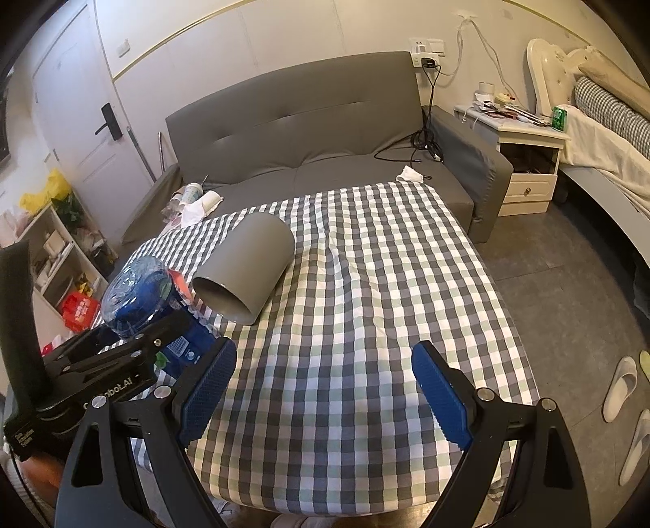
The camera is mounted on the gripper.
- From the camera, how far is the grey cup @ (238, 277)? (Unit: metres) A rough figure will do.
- 0.20 m
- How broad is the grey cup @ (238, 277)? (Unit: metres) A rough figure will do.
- 0.07 m
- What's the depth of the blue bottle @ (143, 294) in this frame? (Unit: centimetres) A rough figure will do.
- 14 cm
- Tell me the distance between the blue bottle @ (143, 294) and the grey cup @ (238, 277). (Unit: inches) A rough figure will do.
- 3 in
